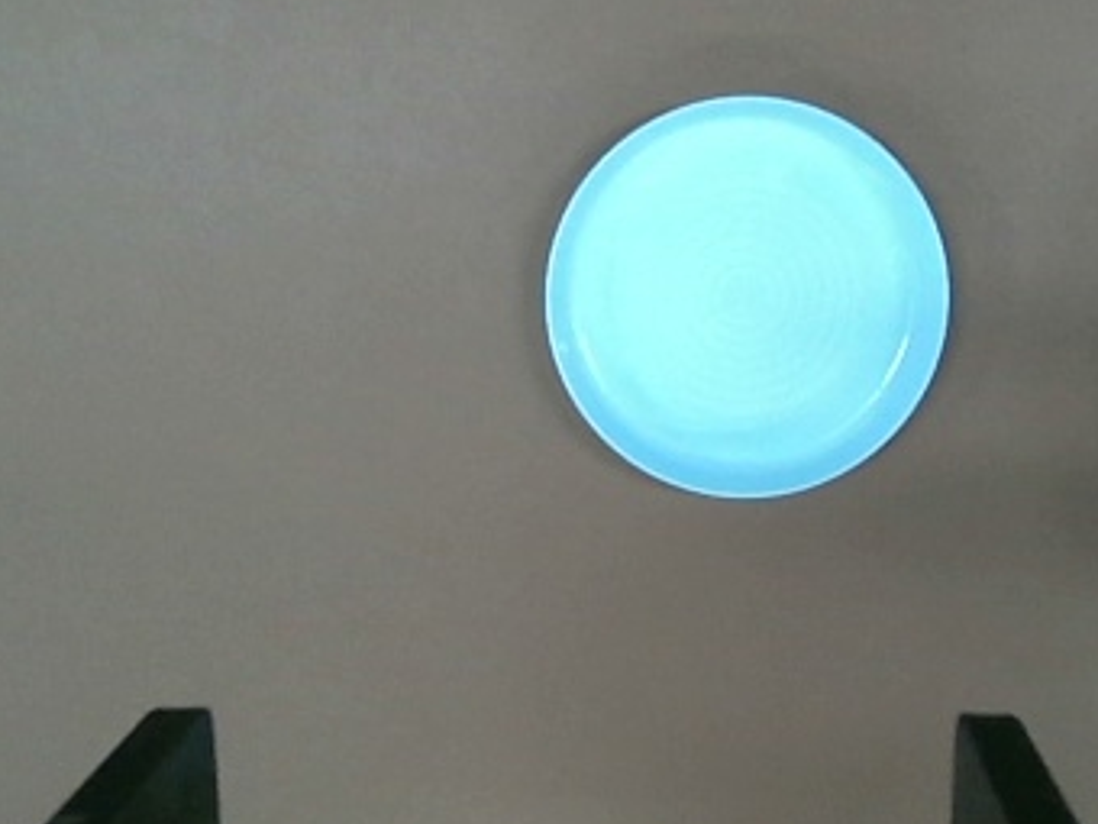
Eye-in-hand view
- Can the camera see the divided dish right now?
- No
